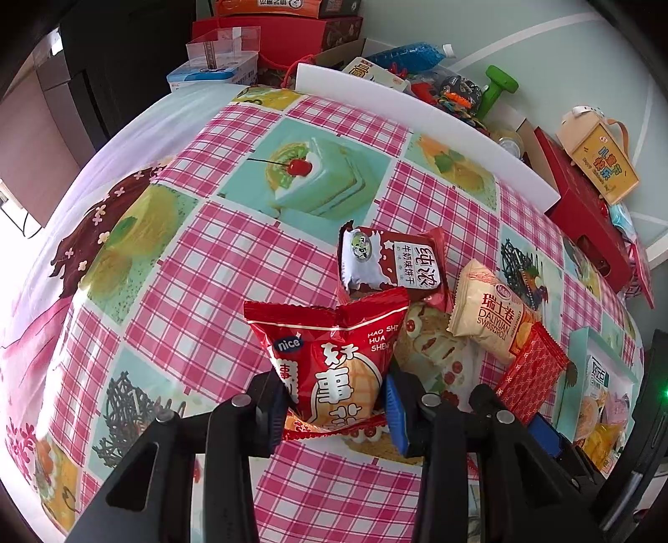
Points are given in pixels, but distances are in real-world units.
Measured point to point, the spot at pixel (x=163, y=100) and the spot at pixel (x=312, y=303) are 36.1 cm apart.
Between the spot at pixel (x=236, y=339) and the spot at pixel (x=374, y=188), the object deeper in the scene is the spot at pixel (x=374, y=188).
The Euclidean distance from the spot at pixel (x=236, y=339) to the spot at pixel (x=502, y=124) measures 65.3 cm.
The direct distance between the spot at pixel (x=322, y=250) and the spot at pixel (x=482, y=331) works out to 12.5 cm.
